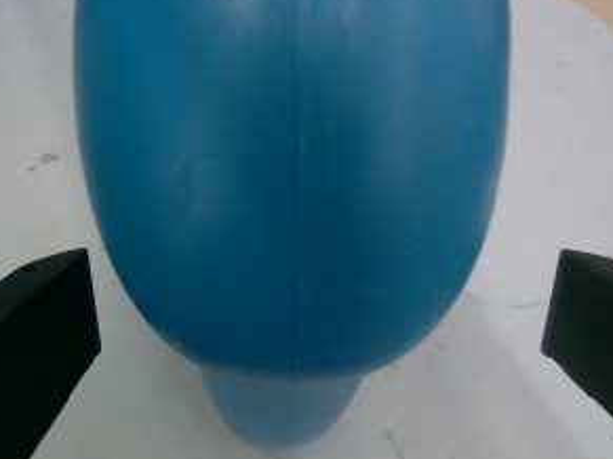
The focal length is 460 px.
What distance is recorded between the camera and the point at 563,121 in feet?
0.862

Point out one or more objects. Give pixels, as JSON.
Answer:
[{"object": "bottle", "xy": [295, 184]}]

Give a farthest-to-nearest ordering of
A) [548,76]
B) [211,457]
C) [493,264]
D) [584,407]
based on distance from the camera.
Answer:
[548,76], [493,264], [584,407], [211,457]

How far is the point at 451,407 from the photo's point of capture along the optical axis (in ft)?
0.602

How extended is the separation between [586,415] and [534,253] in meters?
0.072

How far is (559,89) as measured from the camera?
27.5cm

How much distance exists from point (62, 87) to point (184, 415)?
195mm

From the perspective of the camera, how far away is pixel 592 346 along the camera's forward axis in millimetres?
86

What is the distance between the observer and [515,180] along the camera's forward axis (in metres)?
0.240

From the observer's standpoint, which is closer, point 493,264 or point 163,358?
point 163,358

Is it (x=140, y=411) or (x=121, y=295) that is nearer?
(x=140, y=411)

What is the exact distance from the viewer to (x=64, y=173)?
0.734ft

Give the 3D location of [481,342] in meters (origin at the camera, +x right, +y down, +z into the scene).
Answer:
(0.074, 0.048, 0.198)

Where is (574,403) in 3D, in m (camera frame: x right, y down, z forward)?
(0.107, 0.070, 0.188)

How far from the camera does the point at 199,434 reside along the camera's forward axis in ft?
0.561

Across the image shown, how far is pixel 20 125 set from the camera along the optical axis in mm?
237

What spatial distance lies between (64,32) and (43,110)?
0.064 meters

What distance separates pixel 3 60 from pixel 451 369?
294 mm
